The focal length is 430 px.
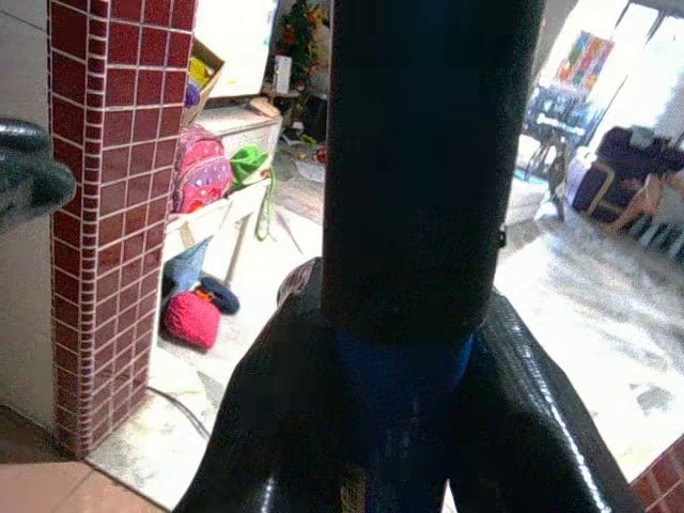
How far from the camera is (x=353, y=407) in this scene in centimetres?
6.3

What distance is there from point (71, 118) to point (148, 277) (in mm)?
327

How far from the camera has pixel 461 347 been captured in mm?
60

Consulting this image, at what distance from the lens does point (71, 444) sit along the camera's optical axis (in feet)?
2.705

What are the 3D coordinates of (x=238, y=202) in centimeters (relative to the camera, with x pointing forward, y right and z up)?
(110.5, -26.3, 12.0)

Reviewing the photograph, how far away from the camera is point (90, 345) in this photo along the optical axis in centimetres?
69.9

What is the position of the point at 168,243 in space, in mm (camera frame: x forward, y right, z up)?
(881, -354, 14)

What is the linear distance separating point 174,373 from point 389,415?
1.133 m

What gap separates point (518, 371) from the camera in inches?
2.37

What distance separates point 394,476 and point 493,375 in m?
0.023

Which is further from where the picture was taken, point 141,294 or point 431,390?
point 141,294

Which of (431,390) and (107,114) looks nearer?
(431,390)

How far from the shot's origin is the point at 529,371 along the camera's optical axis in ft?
0.198

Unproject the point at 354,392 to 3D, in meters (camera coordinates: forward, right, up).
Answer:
(0.062, 0.002, -0.020)

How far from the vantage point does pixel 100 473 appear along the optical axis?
83.5 centimetres

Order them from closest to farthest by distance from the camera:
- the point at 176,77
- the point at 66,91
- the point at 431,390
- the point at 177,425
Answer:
the point at 431,390 < the point at 66,91 < the point at 176,77 < the point at 177,425

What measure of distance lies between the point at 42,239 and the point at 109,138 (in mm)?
206

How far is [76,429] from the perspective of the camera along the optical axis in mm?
795

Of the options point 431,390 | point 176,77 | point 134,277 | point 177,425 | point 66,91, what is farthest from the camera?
point 177,425

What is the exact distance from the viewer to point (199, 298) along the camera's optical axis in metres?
1.224

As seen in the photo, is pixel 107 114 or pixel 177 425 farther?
pixel 177 425

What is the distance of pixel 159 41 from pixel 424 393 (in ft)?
2.070
